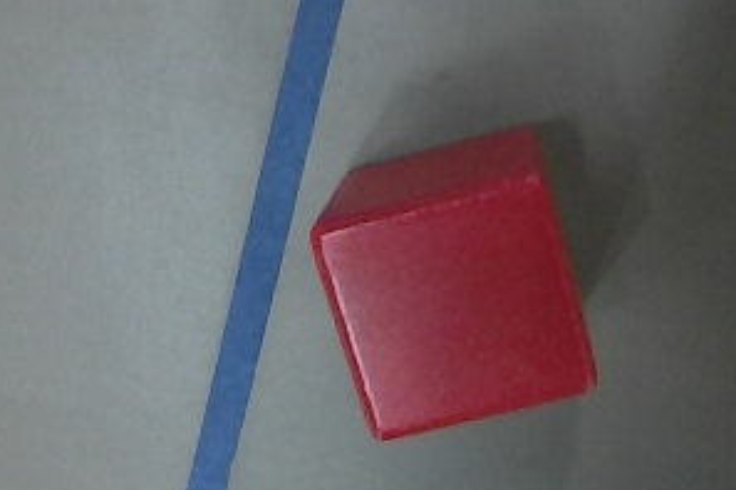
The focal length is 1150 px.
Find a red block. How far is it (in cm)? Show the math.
Location: (439, 243)
Edges: (335, 315), (566, 256)
Apparent size = sqrt((566 - 335)^2 + (315 - 256)^2) = 238 px
Physical size ≈ 4.8 cm
Depth = focal length * physical size / apparent size = 1150 * 4.8 / 238 = 23.2 cm
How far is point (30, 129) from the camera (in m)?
0.27
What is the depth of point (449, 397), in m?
0.24
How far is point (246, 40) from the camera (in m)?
0.27
